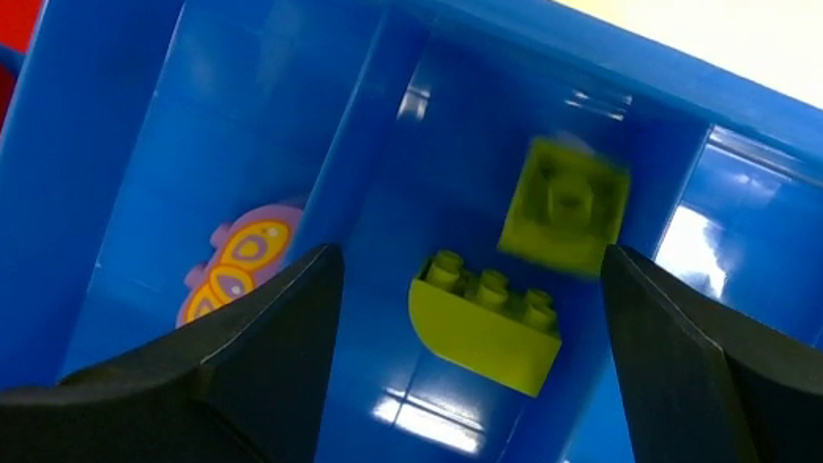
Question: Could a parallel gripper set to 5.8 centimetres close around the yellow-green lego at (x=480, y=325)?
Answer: Yep

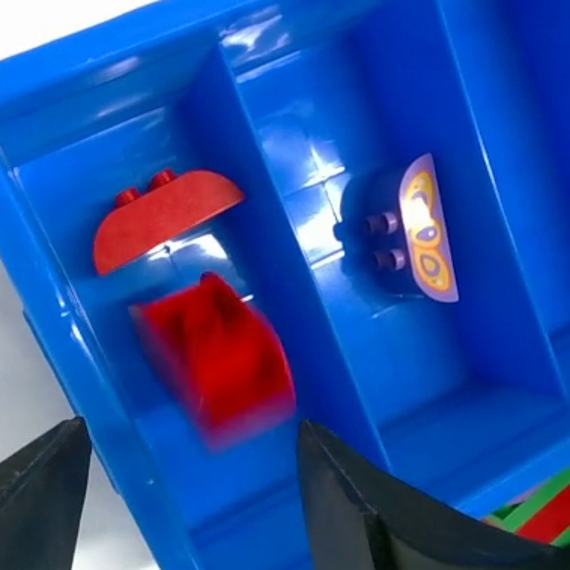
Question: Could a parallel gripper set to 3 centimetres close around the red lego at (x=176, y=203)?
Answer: Yep

